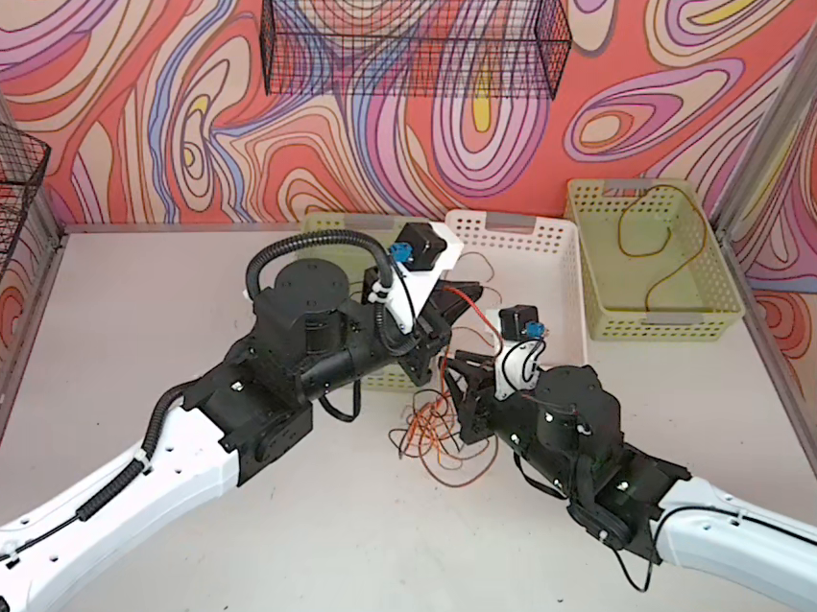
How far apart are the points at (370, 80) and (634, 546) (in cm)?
75.9
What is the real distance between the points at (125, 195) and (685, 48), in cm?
93.1
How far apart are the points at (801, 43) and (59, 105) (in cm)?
111.6
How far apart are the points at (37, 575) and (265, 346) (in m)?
0.216
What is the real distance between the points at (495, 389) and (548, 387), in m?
0.090
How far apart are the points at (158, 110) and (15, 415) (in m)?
0.504
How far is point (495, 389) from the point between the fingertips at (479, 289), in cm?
10.8
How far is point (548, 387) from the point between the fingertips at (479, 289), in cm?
11.3
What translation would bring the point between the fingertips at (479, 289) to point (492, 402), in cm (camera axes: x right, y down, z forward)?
1.9, 11.4, 4.0
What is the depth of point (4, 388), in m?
1.073
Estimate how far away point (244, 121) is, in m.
1.121
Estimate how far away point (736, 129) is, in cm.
115.5
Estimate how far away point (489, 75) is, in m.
1.066
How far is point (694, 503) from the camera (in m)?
0.570
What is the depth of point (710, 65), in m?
1.068
